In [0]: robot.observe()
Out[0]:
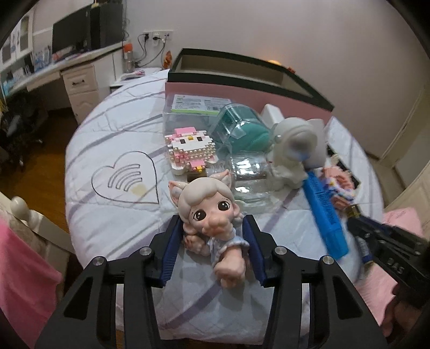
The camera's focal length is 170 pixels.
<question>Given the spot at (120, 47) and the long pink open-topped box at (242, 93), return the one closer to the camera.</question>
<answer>the long pink open-topped box at (242, 93)</answer>
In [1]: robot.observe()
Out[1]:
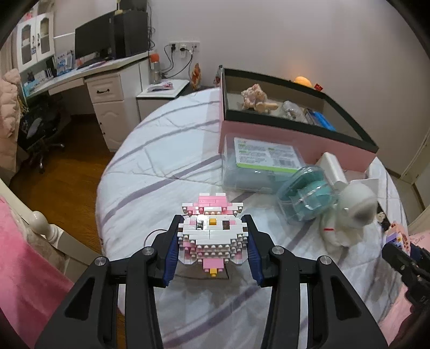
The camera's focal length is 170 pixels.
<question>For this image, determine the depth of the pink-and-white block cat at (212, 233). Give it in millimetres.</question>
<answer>94 mm</answer>
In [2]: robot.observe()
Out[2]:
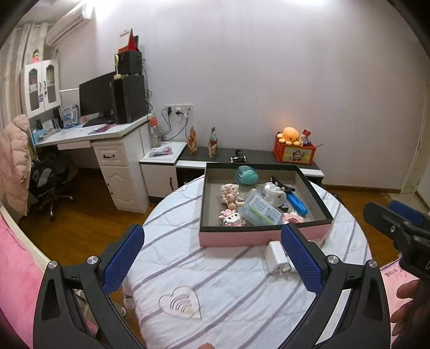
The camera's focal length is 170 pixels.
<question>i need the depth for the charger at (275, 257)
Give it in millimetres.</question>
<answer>242 mm</answer>
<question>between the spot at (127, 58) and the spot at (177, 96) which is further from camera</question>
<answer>the spot at (177, 96)</answer>
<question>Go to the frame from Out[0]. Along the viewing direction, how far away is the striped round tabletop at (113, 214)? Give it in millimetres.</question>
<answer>115 mm</answer>
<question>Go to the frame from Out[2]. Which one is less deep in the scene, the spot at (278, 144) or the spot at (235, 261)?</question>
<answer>the spot at (235, 261)</answer>
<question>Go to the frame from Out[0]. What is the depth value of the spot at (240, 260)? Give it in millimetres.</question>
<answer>87 mm</answer>
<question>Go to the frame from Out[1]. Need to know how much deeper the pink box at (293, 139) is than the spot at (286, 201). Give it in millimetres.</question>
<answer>44 mm</answer>
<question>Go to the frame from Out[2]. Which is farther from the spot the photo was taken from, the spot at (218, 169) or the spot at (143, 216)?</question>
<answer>the spot at (143, 216)</answer>
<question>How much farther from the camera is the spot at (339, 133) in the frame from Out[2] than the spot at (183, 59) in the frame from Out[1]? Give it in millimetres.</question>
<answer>166 mm</answer>
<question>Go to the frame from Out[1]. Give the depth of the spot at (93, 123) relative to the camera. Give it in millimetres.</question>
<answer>1536 mm</answer>
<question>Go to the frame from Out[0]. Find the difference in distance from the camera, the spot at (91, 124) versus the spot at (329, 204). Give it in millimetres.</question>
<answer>40 mm</answer>
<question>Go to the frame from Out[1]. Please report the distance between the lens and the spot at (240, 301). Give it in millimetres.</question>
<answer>96 mm</answer>
